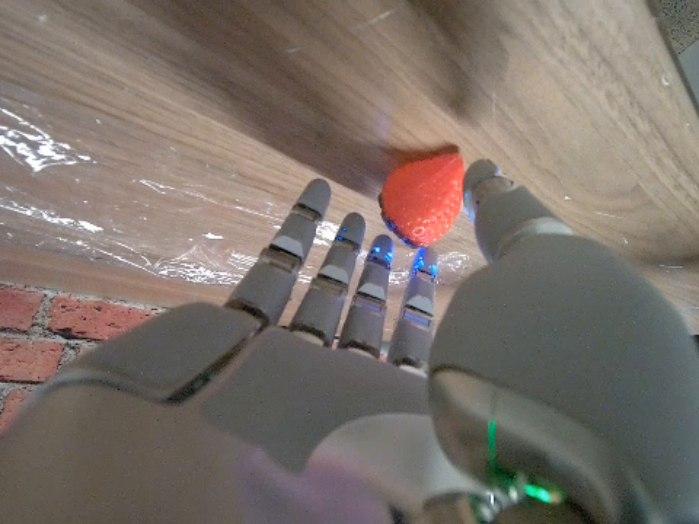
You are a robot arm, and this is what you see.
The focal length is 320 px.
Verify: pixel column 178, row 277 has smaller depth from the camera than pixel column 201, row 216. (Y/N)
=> N.
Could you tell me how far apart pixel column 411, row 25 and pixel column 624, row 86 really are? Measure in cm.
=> 8.8 centimetres.
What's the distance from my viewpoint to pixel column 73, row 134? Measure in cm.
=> 19.2 centimetres.
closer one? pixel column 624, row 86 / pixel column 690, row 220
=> Pixel column 624, row 86.
